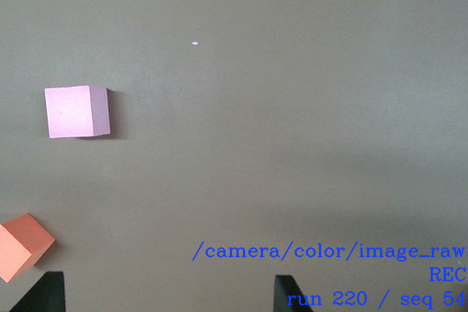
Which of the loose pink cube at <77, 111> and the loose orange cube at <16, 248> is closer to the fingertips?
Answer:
The loose pink cube — that one's closer.
